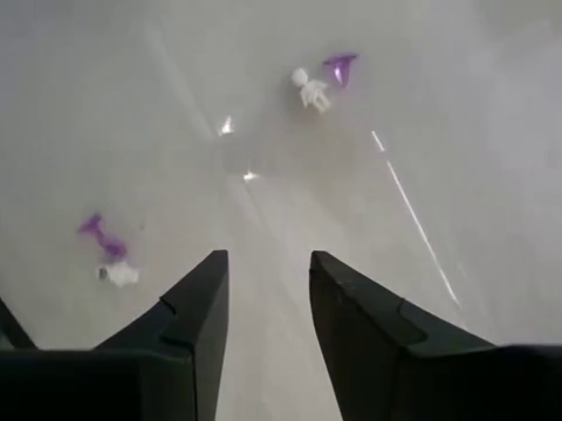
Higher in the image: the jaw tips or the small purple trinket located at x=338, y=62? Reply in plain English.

In the image, the small purple trinket located at x=338, y=62 appears higher than the jaw tips.

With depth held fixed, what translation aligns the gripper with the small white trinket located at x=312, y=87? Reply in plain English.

Move 3.8 cm to the right and 4.2 cm up to align with the small white trinket located at x=312, y=87.

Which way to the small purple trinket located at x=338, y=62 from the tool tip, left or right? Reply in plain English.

Right.

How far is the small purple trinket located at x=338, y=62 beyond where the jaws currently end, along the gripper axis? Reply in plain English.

Something like 19.0 cm.

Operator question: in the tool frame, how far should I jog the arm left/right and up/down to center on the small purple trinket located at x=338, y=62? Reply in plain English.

The alignment correction needed for the small purple trinket located at x=338, y=62 in the tool frame is 5.7 cm to the right and 5.8 cm up.

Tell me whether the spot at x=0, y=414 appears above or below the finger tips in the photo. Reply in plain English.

In the photo, the spot at x=0, y=414 is below the finger tips.

